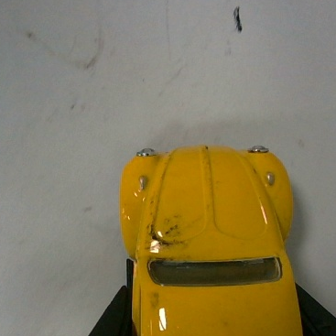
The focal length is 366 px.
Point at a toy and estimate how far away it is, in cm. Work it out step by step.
Position in the image: (210, 266)
Opposite edges: (131, 291), (294, 286)
Apparent size = √((294 - 131)² + (291 - 286)²) = 163 px
Real size ≈ 3.7 cm
Distance from the camera = focal length · real size / apparent size = 366 · 3.7 / 163 = 8.3 cm
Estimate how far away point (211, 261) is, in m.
0.084
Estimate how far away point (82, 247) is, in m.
0.116
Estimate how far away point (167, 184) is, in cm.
9.1
